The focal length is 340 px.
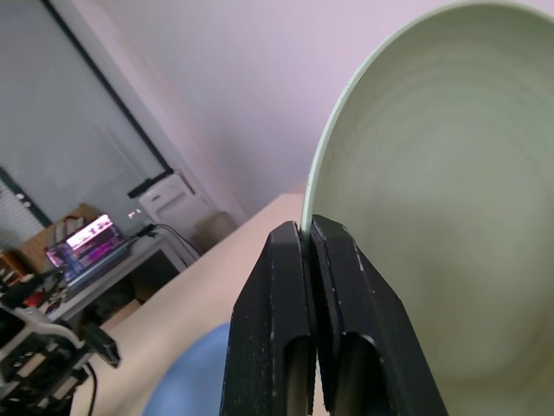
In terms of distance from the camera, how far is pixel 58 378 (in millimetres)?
287

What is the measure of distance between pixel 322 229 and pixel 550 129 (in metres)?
0.127

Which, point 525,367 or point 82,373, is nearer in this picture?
point 525,367

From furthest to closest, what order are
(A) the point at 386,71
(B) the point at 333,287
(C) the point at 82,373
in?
(C) the point at 82,373
(A) the point at 386,71
(B) the point at 333,287

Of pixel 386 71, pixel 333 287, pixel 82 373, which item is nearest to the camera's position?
pixel 333 287

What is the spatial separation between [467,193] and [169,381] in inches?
16.37

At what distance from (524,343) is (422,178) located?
83 millimetres

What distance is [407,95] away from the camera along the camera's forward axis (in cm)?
12.5

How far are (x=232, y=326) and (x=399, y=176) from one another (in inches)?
3.69

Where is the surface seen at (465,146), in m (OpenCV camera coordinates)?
(0.079, -0.025, 0.138)

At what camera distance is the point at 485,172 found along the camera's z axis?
0.141 m

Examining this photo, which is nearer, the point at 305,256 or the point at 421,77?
the point at 305,256

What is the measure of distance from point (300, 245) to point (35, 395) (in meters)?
0.316

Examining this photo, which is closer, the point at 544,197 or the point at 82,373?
the point at 544,197

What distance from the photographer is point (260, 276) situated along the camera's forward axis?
73 mm

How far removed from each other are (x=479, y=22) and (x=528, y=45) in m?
0.027

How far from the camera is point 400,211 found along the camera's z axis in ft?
0.430

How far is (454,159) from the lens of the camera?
13.7 cm

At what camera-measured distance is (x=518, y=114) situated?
0.143m

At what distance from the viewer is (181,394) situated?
0.408 m

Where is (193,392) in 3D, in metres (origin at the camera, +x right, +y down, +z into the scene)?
(-0.094, 0.219, 0.403)

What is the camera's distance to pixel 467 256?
13.8 cm

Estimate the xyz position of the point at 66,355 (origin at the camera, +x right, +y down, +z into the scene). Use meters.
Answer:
(-0.178, 0.128, 0.293)
